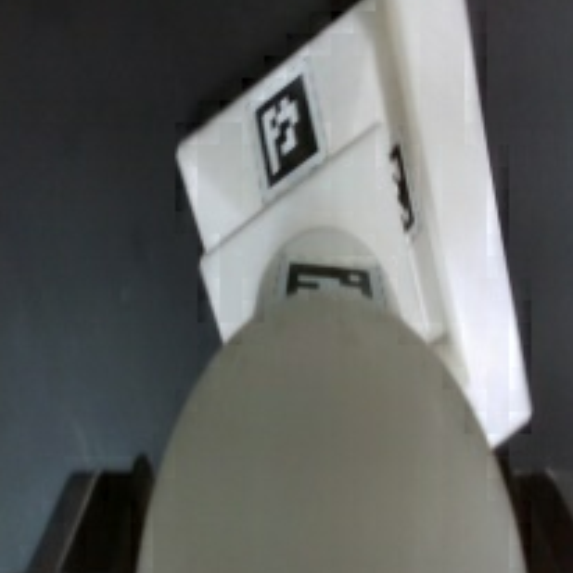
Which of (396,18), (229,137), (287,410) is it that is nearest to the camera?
(287,410)

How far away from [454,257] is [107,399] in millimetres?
155

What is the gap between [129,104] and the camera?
0.179 m

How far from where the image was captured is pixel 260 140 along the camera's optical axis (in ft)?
0.538

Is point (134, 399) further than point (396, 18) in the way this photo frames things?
Yes

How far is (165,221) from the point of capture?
0.618ft

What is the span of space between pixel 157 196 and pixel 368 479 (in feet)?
0.474

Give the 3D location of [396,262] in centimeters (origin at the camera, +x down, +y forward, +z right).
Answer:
(-0.4, 12.4, 3.1)

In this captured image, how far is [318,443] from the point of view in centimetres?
6.5

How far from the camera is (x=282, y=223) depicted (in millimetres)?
122

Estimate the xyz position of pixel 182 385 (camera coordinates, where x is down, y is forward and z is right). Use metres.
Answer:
(0.026, 0.203, -0.048)

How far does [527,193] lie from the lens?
0.185 metres

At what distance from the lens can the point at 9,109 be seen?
0.180m

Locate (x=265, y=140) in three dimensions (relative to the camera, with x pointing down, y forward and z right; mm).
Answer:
(-31, 163, -8)

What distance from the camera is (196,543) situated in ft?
0.209

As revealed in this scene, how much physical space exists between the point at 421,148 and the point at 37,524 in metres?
0.203

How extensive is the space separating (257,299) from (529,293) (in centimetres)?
13.5

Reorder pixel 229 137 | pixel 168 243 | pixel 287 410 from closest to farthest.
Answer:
pixel 287 410
pixel 229 137
pixel 168 243

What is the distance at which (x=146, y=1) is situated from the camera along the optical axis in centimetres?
17.1

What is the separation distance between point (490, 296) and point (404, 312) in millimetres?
53

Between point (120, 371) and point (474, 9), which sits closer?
point (474, 9)

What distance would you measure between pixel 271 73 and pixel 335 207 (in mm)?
60

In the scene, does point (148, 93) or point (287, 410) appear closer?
point (287, 410)
